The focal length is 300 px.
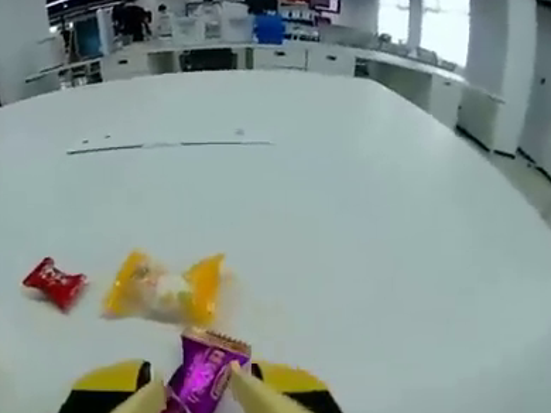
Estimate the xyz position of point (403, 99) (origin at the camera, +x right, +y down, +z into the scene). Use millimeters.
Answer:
(370, -294, 736)

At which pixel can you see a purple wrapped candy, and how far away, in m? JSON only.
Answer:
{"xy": [194, 389], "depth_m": 0.111}

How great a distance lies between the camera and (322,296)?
189 mm

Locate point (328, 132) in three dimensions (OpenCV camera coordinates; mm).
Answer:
(84, -112, 439)

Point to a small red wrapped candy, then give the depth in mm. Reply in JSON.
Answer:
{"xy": [52, 283], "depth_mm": 149}

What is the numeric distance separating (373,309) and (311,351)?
0.056m

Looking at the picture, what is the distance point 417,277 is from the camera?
0.693ft

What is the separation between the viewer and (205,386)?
0.114 m

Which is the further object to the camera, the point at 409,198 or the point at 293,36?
the point at 293,36

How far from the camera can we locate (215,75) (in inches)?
30.56

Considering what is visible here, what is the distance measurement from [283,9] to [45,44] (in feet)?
13.281

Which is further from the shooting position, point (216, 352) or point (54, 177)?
point (54, 177)

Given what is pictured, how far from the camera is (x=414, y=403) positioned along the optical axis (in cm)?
13.0

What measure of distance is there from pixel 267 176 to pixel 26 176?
0.316 m

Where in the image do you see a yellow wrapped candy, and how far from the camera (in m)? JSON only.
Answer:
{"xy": [163, 289], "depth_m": 0.158}

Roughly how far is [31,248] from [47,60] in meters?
2.561

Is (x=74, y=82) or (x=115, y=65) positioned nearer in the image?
(x=115, y=65)

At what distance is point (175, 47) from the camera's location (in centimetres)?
183.4

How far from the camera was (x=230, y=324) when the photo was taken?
16.3 centimetres

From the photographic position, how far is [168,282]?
164 mm
